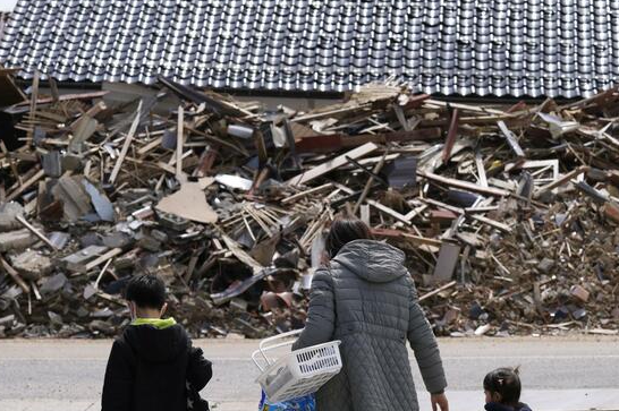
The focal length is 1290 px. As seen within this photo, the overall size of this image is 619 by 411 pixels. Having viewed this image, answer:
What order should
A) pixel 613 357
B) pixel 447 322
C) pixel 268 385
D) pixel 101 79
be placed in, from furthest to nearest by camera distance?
pixel 101 79
pixel 447 322
pixel 613 357
pixel 268 385

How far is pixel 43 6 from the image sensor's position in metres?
30.0

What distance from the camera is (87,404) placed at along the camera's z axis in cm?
1196

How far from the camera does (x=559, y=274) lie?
18075mm

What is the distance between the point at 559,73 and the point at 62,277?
12.5 meters

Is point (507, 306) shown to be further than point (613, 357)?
Yes

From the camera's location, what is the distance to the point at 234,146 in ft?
70.2

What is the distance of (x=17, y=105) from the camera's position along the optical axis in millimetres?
22813

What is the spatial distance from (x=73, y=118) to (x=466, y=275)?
8.17 m

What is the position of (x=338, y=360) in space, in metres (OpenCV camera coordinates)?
(0.14, 0.75, 6.22)

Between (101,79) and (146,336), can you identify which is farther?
(101,79)

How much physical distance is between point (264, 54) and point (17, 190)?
8.58 meters

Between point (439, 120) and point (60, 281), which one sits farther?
point (439, 120)

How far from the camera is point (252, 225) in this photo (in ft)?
62.2

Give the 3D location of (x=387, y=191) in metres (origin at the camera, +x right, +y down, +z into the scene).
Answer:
(1.19, -0.21, 19.75)

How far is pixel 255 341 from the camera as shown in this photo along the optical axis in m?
16.9

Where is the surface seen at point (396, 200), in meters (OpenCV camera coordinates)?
(1.32, -0.07, 19.58)

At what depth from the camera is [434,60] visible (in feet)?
89.0

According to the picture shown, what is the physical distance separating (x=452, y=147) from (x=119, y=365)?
48.8 feet

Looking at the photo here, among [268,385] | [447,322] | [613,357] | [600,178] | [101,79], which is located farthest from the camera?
[101,79]

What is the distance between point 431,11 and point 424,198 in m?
9.76

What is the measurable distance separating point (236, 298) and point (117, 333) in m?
1.67

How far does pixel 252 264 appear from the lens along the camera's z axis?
1810 centimetres
